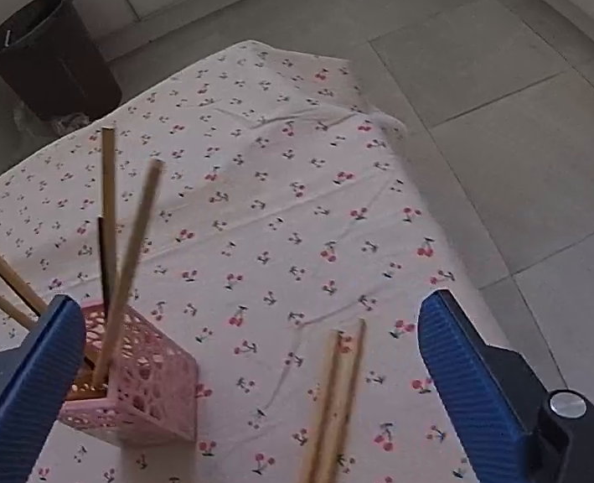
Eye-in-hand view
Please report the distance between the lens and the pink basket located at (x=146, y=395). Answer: 30.6 centimetres
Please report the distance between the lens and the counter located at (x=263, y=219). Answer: 44.4 centimetres
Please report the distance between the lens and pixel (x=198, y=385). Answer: 37.0 centimetres
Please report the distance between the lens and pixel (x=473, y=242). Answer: 66.0 centimetres
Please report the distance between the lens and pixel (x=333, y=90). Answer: 57.6 centimetres
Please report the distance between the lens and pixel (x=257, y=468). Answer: 32.1 centimetres
